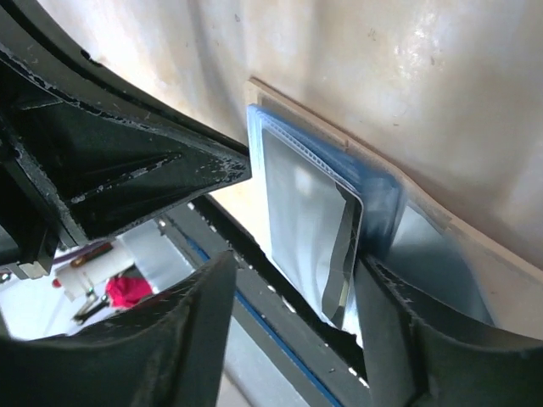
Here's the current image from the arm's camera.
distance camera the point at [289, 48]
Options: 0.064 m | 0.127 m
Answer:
0.127 m
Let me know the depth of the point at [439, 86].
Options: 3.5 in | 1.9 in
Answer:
3.5 in
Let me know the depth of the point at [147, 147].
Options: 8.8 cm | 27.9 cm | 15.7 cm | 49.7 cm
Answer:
15.7 cm
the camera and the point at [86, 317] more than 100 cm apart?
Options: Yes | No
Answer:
Yes
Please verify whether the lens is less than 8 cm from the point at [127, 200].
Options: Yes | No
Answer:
No
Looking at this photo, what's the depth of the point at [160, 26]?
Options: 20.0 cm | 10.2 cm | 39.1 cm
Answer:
20.0 cm
